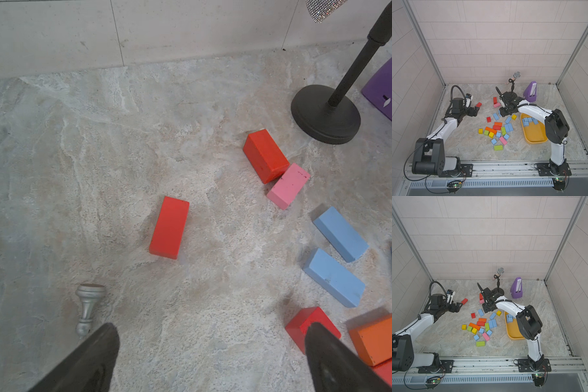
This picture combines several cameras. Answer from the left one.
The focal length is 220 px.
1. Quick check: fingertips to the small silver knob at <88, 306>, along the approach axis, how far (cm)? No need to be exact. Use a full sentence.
The along-axis distance from the fingertips to the small silver knob at <88, 306> works out to 7 centimetres.
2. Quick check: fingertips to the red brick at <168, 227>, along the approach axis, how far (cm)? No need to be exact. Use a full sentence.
The along-axis distance from the fingertips to the red brick at <168, 227> works out to 13 centimetres.
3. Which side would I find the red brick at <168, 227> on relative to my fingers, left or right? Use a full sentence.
To line up with the red brick at <168, 227>, the gripper must shift left.
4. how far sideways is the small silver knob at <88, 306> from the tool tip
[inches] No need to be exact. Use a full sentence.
Measured left/right from the fingertips, the small silver knob at <88, 306> sits 4 inches to the left.
